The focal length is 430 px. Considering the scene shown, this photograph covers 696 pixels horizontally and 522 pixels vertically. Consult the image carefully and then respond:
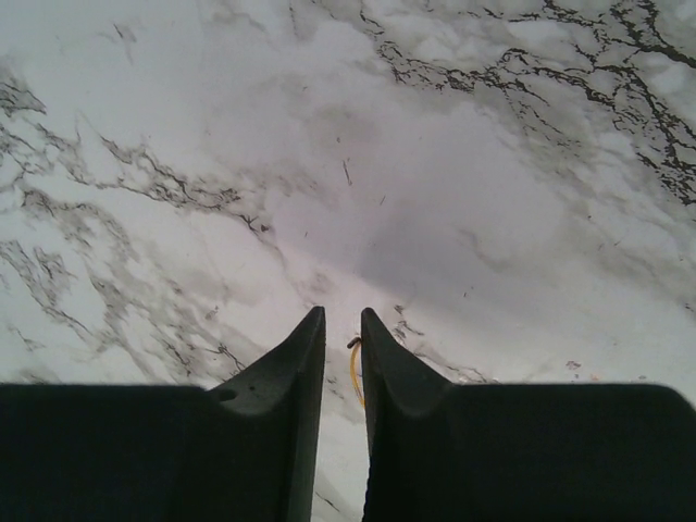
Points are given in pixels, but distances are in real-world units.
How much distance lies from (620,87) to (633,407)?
0.12 m

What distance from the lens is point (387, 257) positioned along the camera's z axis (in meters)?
0.16

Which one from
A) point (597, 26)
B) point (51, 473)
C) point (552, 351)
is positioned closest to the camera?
point (51, 473)

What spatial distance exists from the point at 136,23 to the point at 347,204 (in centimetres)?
12.2

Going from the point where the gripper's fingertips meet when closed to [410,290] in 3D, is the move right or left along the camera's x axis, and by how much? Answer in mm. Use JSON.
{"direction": "right", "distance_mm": 30}

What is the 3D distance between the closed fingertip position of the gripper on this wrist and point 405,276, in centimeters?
3.2

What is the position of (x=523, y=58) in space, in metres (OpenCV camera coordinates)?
(0.054, -0.063, 0.130)

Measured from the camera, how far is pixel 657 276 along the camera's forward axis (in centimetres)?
12.9

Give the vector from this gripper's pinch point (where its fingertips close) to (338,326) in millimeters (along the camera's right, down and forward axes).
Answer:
(3, 9, 27)

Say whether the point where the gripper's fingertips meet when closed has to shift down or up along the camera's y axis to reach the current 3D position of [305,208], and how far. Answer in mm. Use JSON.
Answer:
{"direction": "up", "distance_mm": 39}

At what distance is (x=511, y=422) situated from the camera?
0.03 m

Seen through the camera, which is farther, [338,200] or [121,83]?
[121,83]

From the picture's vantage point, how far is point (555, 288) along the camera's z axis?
0.463 feet

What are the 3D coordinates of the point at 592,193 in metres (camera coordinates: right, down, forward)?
(0.076, -0.022, 0.131)

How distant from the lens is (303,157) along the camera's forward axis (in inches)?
6.49

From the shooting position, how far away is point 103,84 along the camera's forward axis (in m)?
0.20

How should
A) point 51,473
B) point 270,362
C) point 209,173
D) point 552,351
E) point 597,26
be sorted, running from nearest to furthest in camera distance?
point 51,473 < point 270,362 < point 597,26 < point 552,351 < point 209,173

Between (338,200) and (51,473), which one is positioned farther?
(338,200)

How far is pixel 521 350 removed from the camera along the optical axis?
0.15 meters

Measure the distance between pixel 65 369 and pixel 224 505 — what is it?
0.27m

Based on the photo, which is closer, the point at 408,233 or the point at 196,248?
the point at 408,233

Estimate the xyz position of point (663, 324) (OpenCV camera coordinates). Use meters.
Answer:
(0.099, 0.019, 0.131)

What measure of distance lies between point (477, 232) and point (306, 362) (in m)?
0.08

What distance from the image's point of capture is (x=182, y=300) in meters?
0.21

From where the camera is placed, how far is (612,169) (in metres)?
0.13

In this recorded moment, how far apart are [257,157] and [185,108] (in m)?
0.04

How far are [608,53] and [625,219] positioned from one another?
0.05 m
